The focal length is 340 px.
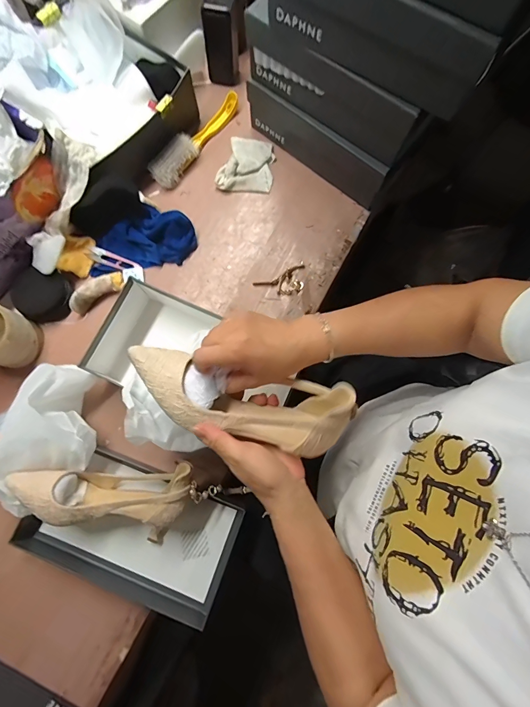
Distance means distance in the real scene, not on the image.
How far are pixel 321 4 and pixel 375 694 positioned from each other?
2.367 feet

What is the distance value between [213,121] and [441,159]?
60.0cm

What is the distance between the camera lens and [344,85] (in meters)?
0.478

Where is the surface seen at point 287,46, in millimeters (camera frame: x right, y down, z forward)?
(32, -438, 483)

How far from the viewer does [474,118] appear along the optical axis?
768 millimetres

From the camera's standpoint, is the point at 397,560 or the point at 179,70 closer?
the point at 397,560

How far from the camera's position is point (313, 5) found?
416 mm

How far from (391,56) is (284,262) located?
1.005 feet

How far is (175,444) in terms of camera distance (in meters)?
0.429

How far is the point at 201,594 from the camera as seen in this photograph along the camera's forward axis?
49.4 cm

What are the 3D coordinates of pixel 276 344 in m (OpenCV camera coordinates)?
(0.012, -0.009, 0.343)

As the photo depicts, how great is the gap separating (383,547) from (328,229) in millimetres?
511

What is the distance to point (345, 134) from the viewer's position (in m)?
0.544

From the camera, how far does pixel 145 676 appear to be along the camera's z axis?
0.967 metres

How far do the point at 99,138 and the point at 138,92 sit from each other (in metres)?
0.115

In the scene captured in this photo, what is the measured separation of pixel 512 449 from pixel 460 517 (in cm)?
6.2

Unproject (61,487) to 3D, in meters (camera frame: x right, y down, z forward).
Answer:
(-0.281, 0.185, 0.468)

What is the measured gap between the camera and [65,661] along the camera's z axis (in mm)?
494

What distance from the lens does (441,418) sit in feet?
0.957

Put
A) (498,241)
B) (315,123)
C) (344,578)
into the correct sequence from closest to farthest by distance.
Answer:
(344,578)
(315,123)
(498,241)

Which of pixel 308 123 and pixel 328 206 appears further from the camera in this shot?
pixel 328 206

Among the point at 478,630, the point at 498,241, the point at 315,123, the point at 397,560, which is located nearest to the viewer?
the point at 478,630

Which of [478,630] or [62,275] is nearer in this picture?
[478,630]
